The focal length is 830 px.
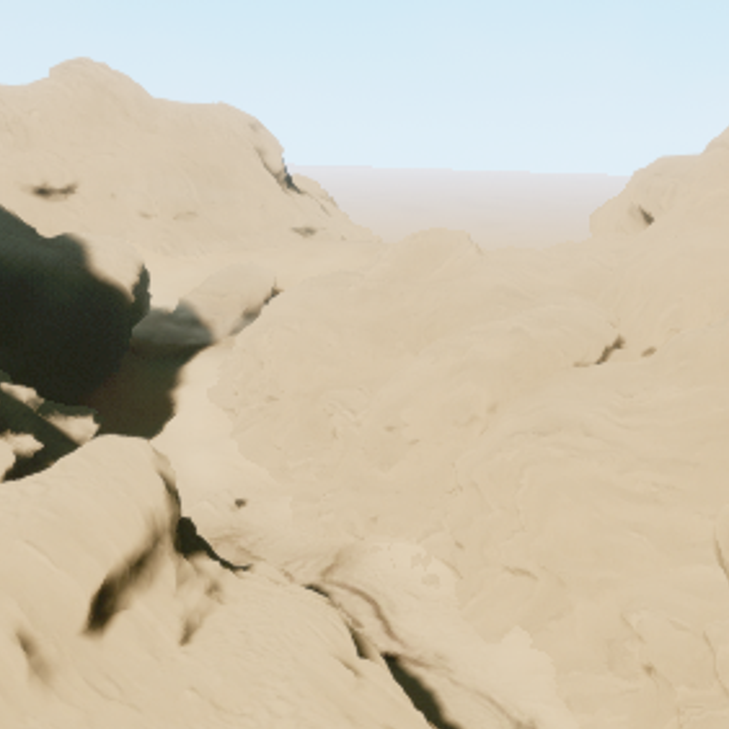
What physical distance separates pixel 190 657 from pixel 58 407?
36236 millimetres

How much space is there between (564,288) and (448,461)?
15872 mm

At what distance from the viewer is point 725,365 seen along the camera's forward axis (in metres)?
39.3

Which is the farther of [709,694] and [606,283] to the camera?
[606,283]

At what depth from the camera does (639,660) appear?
33.7 m

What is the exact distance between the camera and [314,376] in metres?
58.1

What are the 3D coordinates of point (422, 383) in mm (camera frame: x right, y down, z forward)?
(3697, 835, 49594)

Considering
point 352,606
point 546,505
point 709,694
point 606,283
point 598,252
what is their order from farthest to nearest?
1. point 598,252
2. point 606,283
3. point 352,606
4. point 546,505
5. point 709,694

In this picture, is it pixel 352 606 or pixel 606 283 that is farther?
pixel 606 283

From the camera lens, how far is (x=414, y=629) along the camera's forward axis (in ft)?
138

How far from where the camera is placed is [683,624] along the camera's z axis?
32.6 meters

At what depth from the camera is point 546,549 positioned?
124 ft

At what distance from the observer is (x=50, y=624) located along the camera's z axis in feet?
87.9

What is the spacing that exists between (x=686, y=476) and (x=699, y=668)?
8093 millimetres

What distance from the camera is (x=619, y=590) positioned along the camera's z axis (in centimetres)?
3552

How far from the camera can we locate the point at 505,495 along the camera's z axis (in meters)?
40.7

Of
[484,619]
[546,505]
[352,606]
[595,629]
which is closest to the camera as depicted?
[595,629]

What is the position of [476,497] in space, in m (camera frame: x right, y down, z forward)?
(5.91, 6.38, 42.82)

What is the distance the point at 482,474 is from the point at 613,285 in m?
17.6

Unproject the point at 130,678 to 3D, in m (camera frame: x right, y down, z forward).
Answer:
(-6.66, 8.93, 26.99)

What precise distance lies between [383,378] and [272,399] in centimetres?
949

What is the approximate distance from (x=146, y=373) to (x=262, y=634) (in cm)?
4860
